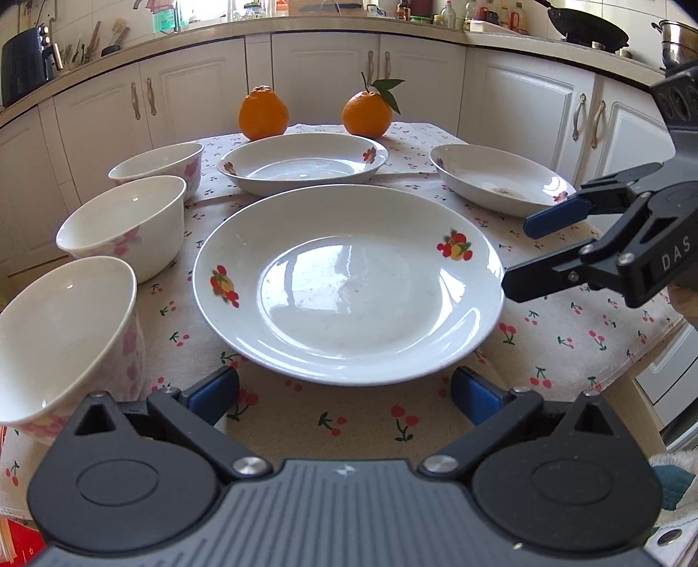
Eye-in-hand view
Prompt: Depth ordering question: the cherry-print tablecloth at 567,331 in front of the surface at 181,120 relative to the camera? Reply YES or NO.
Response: YES

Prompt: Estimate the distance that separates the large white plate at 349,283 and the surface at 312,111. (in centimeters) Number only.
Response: 105.4

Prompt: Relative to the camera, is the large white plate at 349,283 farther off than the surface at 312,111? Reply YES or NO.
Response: NO

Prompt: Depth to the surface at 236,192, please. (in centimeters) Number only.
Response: 32.1

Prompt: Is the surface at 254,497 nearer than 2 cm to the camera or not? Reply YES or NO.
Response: NO

